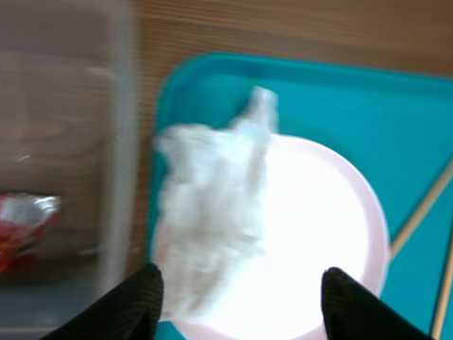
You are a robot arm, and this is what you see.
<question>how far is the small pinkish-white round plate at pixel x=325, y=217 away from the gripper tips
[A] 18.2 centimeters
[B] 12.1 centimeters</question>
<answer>[A] 18.2 centimeters</answer>
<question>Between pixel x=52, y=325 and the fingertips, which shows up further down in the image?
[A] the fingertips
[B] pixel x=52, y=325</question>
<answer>[B] pixel x=52, y=325</answer>
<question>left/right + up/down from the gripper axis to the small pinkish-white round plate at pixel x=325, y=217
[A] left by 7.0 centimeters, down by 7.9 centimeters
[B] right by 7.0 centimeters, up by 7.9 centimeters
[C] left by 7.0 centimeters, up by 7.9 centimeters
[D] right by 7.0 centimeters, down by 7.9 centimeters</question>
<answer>[D] right by 7.0 centimeters, down by 7.9 centimeters</answer>
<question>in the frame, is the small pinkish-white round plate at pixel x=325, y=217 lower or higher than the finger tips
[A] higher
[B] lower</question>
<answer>[A] higher</answer>
